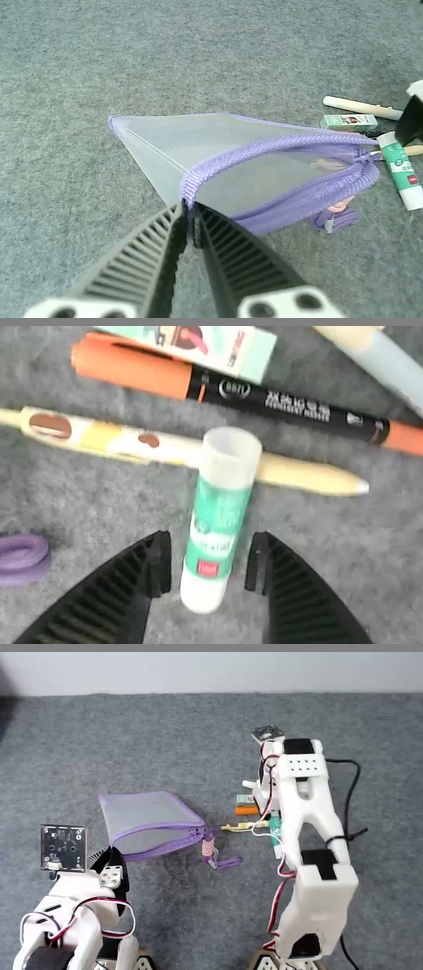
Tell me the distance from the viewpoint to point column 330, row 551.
roughly 18.4 cm
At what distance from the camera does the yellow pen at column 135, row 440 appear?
roughly 15.5 cm
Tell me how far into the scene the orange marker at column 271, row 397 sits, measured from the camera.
roughly 15.0 cm
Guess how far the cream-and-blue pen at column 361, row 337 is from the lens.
roughly 13.7 cm
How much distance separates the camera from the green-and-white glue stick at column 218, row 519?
roughly 14.8 cm
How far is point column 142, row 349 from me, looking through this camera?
roughly 14.2 cm
